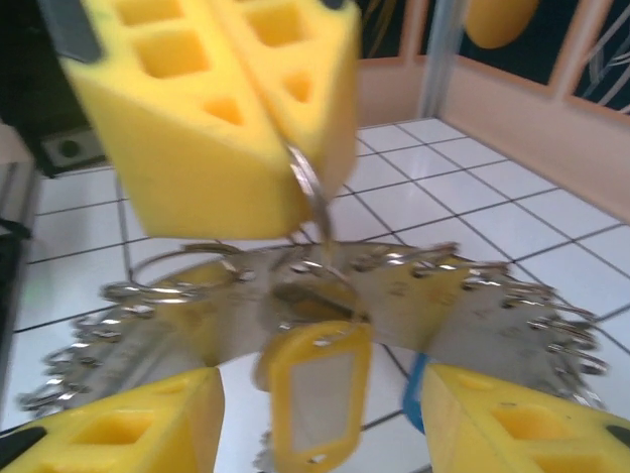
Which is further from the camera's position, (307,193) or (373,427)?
(373,427)

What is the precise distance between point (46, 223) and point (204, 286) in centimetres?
50.7

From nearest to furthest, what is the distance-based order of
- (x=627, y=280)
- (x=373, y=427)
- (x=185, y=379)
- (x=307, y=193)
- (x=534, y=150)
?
(x=307, y=193) → (x=185, y=379) → (x=373, y=427) → (x=627, y=280) → (x=534, y=150)

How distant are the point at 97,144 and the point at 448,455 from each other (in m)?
0.126

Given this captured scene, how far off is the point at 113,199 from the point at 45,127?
459 mm

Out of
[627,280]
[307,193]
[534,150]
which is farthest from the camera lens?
[534,150]

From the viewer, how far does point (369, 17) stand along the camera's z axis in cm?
70.5

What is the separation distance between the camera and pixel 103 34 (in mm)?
62

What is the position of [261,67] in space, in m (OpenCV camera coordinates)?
(-0.008, -0.026, 0.062)

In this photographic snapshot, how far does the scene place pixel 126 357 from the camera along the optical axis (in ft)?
0.266

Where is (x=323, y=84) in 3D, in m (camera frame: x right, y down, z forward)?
(0.001, -0.023, 0.061)

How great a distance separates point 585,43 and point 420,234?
37.8cm

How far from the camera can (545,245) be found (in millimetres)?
478

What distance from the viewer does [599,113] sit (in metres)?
0.564

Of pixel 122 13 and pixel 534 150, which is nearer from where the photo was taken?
pixel 122 13

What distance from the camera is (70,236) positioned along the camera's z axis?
1.516ft

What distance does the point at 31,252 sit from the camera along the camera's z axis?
17.19 inches

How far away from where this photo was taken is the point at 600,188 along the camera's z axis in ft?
1.907

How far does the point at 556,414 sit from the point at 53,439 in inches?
3.23

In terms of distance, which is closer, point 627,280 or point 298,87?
point 298,87

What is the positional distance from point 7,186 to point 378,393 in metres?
0.562

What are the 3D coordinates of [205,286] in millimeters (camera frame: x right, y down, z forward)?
(-21, 10, 77)

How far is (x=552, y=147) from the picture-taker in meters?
0.638
